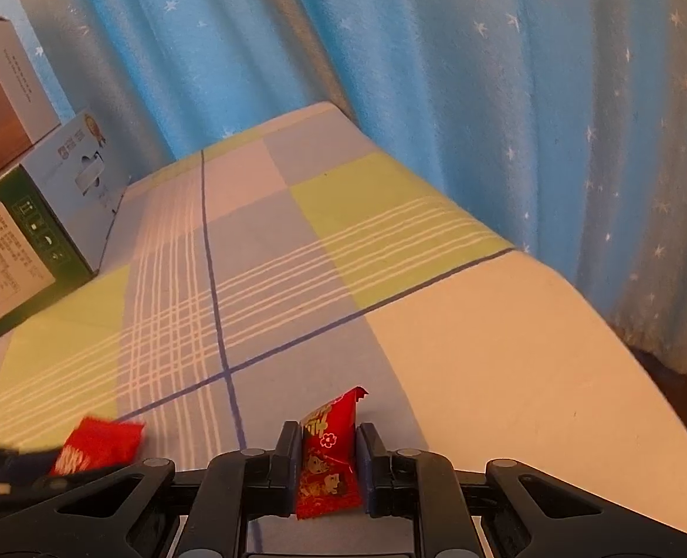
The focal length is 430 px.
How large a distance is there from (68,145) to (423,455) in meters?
0.465

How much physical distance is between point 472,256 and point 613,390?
0.109 meters

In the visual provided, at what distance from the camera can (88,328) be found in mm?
296

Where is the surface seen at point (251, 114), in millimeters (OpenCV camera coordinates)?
(-138, -256, 633)

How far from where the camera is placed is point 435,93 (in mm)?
616

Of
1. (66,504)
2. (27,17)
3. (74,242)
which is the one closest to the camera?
(66,504)

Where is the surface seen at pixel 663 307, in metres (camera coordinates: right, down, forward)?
(0.740, 0.041, 0.818)

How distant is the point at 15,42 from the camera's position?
1.270ft

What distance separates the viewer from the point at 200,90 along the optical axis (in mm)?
608

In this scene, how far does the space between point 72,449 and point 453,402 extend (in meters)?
0.178

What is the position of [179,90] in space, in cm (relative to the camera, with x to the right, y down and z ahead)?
(-24.4, -29.3, 59.3)

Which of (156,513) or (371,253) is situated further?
(371,253)

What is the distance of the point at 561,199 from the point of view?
2.332 ft

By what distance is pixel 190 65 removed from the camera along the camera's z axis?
583 millimetres

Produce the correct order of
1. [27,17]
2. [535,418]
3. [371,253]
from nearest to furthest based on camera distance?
[535,418]
[371,253]
[27,17]

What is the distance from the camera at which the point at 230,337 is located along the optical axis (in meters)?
0.241

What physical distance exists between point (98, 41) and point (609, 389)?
0.635m

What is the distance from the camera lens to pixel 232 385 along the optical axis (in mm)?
214

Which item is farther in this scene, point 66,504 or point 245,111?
point 245,111

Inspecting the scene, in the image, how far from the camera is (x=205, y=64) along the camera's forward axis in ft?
1.924

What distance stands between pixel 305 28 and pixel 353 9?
0.097 m

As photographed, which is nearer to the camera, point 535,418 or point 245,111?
point 535,418

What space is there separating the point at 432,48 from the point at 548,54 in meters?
0.172
